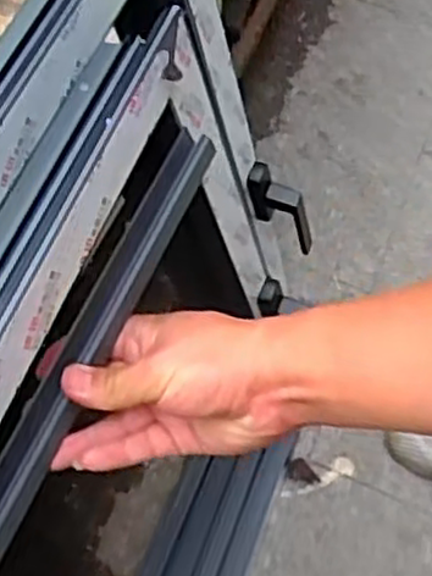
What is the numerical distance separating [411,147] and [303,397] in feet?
3.69

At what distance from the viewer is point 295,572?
127.4 cm

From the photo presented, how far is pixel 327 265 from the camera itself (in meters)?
1.44

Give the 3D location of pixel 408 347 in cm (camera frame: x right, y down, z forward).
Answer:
(9.7, 2.9, 42.5)

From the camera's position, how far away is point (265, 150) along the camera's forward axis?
1521 mm

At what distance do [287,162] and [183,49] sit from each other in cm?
97.5

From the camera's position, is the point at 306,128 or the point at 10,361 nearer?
the point at 10,361

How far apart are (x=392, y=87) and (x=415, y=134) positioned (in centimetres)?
11.6

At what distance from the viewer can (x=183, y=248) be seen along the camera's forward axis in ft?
2.70

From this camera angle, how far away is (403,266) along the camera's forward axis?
141.6cm

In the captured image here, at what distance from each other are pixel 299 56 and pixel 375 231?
396mm

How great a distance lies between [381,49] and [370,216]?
383 mm

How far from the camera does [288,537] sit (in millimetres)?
1285

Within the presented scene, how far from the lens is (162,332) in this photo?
0.53 meters

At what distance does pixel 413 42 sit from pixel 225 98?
93.0 cm

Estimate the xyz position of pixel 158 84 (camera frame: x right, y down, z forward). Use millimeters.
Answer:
(-38, -132, 530)

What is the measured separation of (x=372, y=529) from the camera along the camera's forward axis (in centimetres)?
128.9

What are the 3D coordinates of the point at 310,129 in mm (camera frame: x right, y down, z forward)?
(177, -295, 1529)

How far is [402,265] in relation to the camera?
141.7 cm
